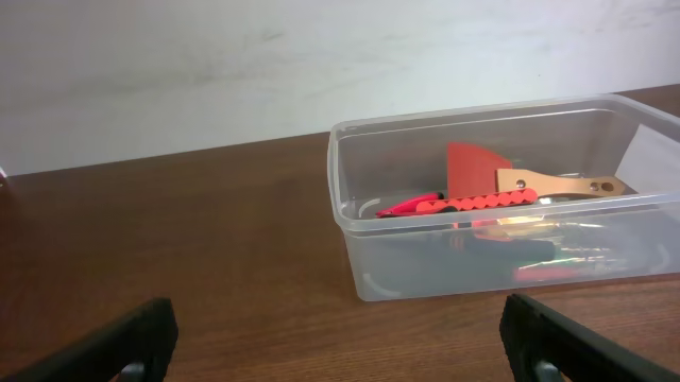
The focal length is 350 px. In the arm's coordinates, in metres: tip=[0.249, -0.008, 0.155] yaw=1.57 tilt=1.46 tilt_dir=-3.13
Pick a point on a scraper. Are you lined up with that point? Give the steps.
Scraper: at (479, 169)
Going straight down, the gripper lands: below the image
Error right in the image ≈ 0.141 m
Error up in the image ≈ 0.273 m
Image right, in the arm's axes = (cos(yaw), sin(yaw)) = (cos(1.57), sin(1.57)) = (0.001, 1.000)
Image up, in the arm's axes = (-sin(yaw), cos(yaw)) = (-1.000, 0.001)
Move = error right · image right + error up · image up = 0.141 · (0.001, 1.000) + 0.273 · (-1.000, 0.001) = (-0.273, 0.141) m
New position = tip + move = (0.249, -0.008) + (-0.273, 0.141) = (-0.024, 0.133) m
Distance to move = √((-0.273)² + 0.141²) = 0.307 m
Lined up (within 0.02 m)? 0.307 ≥ 0.02, so no
